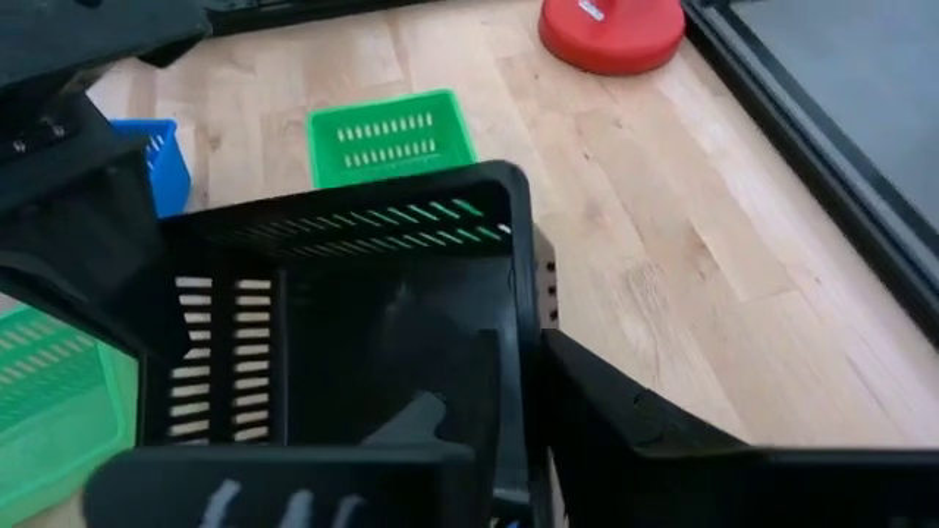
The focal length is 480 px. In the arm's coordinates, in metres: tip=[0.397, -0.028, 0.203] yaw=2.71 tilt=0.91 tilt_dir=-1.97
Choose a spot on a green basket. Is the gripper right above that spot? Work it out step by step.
Green basket: pixel (392, 138)
Where the gripper would land: (518, 346)
Gap right in the image ~ -0.080 m
Gap up in the image ~ 0.237 m
Image right, in the arm's axes = (cos(yaw), sin(yaw)) = (cos(2.71), sin(2.71)) = (-0.908, 0.418)
Image up, in the arm's axes = (-sin(yaw), cos(yaw)) = (-0.418, -0.908)
Move = gap right * image right + gap up * image up = -0.080 * (-0.908, 0.418) + 0.237 * (-0.418, -0.908) = (-0.026, -0.249) m
Goal = tip + move = (0.397, -0.028) + (-0.026, -0.249) = (0.371, -0.277) m
Length of the move = sqrt((-0.026)**2 + (-0.249)**2) = 0.250 m
Lined up (within 0.02 m)? 0.250 >= 0.02, so no
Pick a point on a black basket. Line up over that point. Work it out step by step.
Black basket: pixel (330, 277)
Where the gripper would land: (518, 346)
Gap right in the image ~ -0.068 m
Gap up in the image ~ 0.051 m
Image right, in the arm's axes = (cos(yaw), sin(yaw)) = (cos(2.71), sin(2.71)) = (-0.908, 0.418)
Image up, in the arm's axes = (-sin(yaw), cos(yaw)) = (-0.418, -0.908)
Move = gap right * image right + gap up * image up = -0.068 * (-0.908, 0.418) + 0.051 * (-0.418, -0.908) = (0.040, -0.075) m
Goal = tip + move = (0.397, -0.028) + (0.040, -0.075) = (0.437, -0.103) m
Length of the move = sqrt(0.040**2 + (-0.075)**2) = 0.085 m
Lined up already (within 0.02 m)? 0.085 >= 0.02, so no
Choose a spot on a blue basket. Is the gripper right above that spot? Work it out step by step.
Blue basket: pixel (165, 156)
Where the gripper would land: (518, 346)
Gap right in the image ~ -0.238 m
Gap up in the image ~ 0.201 m
Image right, in the arm's axes = (cos(yaw), sin(yaw)) = (cos(2.71), sin(2.71)) = (-0.908, 0.418)
Image up, in the arm's axes = (-sin(yaw), cos(yaw)) = (-0.418, -0.908)
Move = gap right * image right + gap up * image up = -0.238 * (-0.908, 0.418) + 0.201 * (-0.418, -0.908) = (0.132, -0.282) m
Goal = tip + move = (0.397, -0.028) + (0.132, -0.282) = (0.529, -0.310) m
Length of the move = sqrt(0.132**2 + (-0.282)**2) = 0.311 m
Lined up (within 0.02 m)? 0.311 >= 0.02, so no
